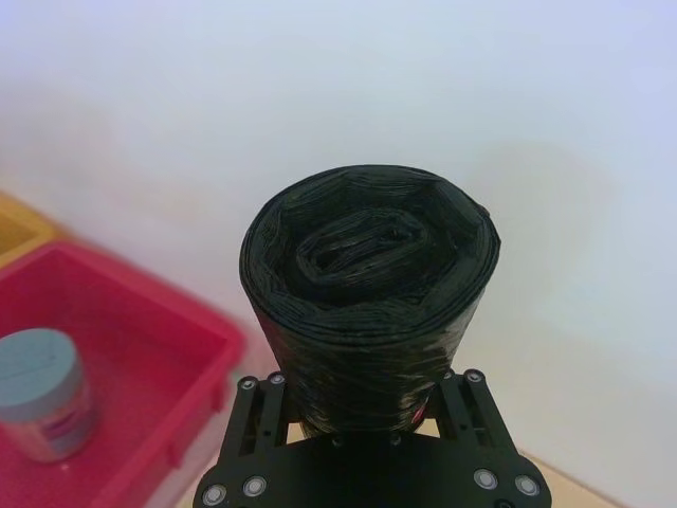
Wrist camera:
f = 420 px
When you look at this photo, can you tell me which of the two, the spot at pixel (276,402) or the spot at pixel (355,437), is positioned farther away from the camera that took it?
spot at pixel (276,402)
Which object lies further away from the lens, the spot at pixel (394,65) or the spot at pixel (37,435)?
spot at pixel (37,435)
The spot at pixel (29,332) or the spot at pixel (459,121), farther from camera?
spot at pixel (29,332)
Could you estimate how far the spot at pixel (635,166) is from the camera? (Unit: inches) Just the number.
5.4
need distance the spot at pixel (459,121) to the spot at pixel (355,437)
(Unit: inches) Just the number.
4.6
